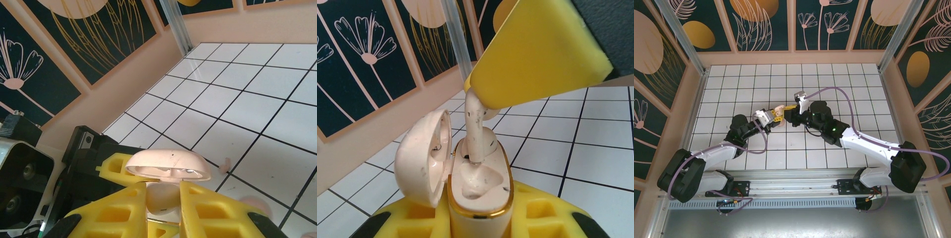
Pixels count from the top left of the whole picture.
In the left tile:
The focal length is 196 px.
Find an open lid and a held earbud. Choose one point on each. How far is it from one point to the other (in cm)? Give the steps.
Open lid: pixel (168, 166), depth ≈ 10.6 cm
Held earbud: pixel (227, 165), depth ≈ 35.6 cm
Difference across the image ≈ 13.3 cm
Depth difference = 35.6 - 10.6 = 25.0 cm
Distance = sqrt(difference across the image^2 + depth difference^2) = sqrt(13.3^2 + 25.0^2) = 28.3 cm
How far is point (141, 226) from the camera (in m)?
0.061
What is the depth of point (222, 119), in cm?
43.9
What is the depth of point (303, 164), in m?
0.303
